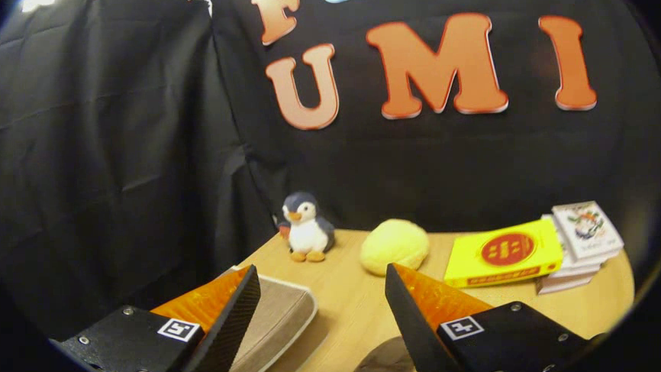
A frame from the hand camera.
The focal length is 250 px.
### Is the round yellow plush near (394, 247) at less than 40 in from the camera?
Yes.

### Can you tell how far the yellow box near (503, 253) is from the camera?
Looks like 17.3 in.

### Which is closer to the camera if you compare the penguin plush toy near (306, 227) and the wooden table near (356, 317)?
The wooden table, it seems.

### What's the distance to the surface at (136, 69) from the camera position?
About 26.9 in.

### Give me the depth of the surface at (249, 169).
45.2 in or so.

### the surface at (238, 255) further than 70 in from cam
No.

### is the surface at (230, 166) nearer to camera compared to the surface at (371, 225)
No.

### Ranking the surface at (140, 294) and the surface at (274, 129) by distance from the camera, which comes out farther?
The surface at (274, 129), I'd say.

